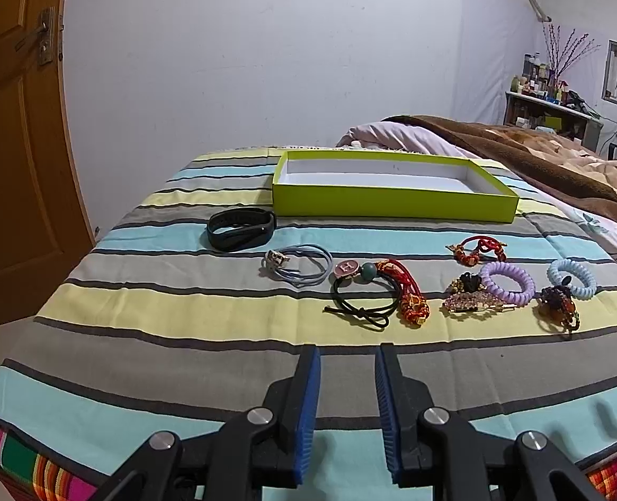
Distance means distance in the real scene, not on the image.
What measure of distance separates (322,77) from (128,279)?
1403 millimetres

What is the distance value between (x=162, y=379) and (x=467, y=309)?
205mm

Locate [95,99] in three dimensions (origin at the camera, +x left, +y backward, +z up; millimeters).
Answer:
(843, -965, 589)

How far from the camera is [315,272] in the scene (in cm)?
25.2

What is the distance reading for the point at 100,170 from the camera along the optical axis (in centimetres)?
111.2

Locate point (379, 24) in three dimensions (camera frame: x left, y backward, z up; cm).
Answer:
(-31.6, -132.0, 114.4)

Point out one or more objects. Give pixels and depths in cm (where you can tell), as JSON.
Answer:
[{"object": "black band", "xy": [239, 227]}, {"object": "shallow lime-green box", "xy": [393, 205], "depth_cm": 32.4}, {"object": "blue hair tie", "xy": [301, 264]}, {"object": "striped cloth", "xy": [182, 328], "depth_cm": 19.9}]

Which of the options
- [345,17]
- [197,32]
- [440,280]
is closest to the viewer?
[440,280]

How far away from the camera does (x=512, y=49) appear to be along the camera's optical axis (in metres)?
1.775

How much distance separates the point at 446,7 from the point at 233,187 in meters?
1.895

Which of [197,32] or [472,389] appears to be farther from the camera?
[197,32]

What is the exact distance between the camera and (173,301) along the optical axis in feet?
0.733

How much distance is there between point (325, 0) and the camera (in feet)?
3.801

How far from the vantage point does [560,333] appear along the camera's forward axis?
18.0 cm

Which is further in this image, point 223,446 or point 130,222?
point 130,222

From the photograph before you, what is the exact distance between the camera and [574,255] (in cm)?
26.6

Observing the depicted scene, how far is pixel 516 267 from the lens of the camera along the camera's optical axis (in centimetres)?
25.5

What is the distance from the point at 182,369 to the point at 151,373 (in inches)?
0.81
